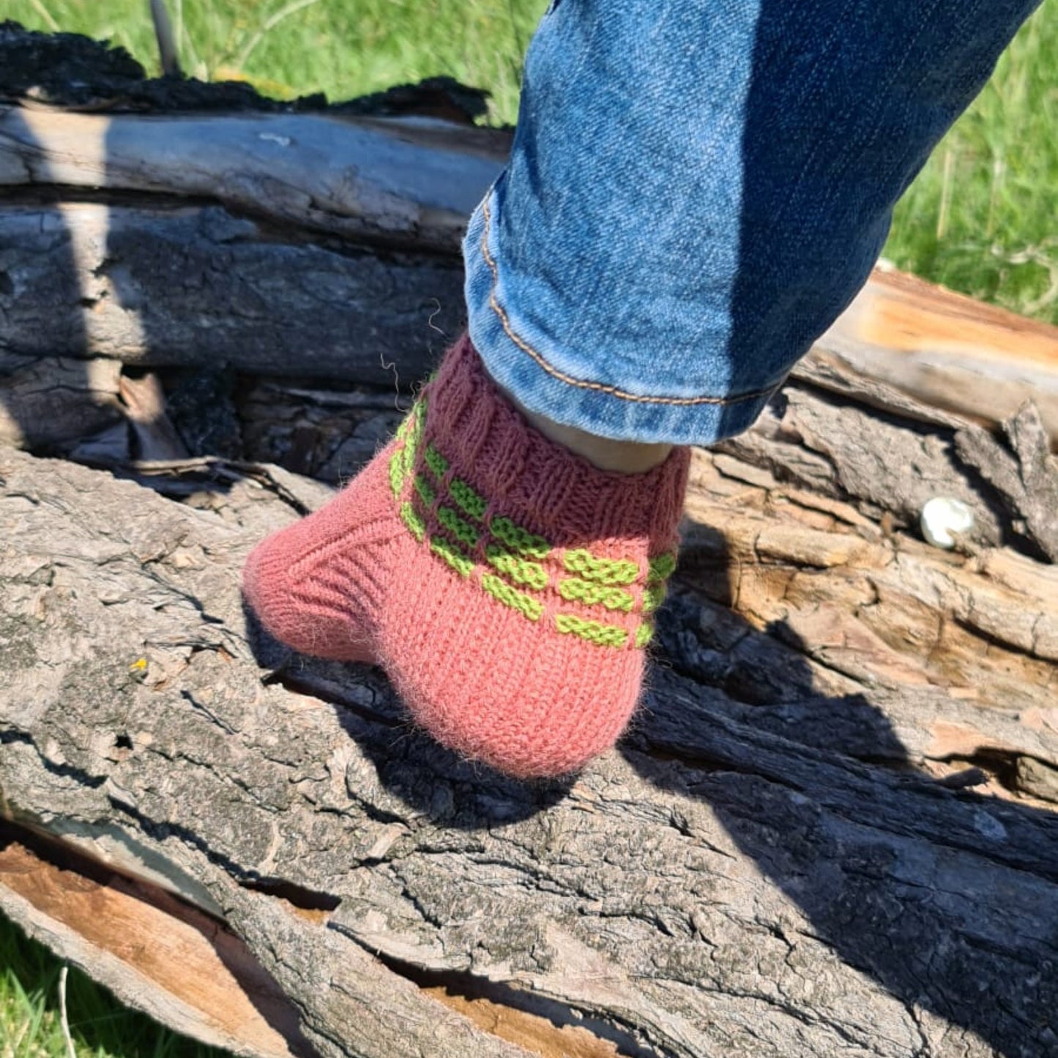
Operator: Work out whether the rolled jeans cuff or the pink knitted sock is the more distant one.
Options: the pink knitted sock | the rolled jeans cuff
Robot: the pink knitted sock
